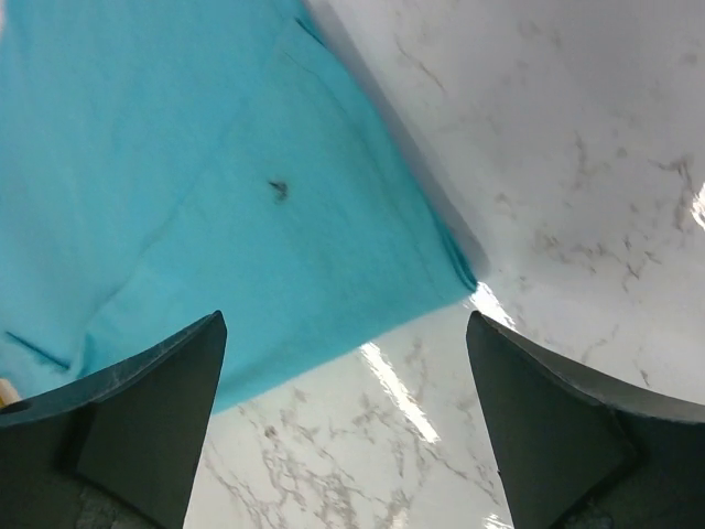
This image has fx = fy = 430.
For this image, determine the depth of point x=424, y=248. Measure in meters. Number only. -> 0.187
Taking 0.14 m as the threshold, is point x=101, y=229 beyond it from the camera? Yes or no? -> yes
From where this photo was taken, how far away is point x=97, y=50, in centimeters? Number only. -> 25.8
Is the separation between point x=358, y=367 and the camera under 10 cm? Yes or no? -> no
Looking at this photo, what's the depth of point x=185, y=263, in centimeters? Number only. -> 28.1
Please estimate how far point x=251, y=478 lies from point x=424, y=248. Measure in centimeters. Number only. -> 24.3
